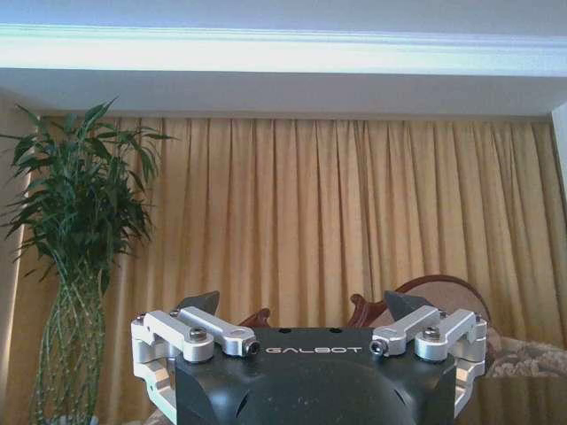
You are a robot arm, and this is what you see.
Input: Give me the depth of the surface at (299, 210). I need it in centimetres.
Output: 265.3 cm
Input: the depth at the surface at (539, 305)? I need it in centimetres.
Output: 261.0 cm
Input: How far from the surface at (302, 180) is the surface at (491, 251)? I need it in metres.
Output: 1.558 m
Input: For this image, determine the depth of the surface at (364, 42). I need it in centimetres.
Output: 202.7 cm
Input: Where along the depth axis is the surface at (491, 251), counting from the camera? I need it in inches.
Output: 105.3 in
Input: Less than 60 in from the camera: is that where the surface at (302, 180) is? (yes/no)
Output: No
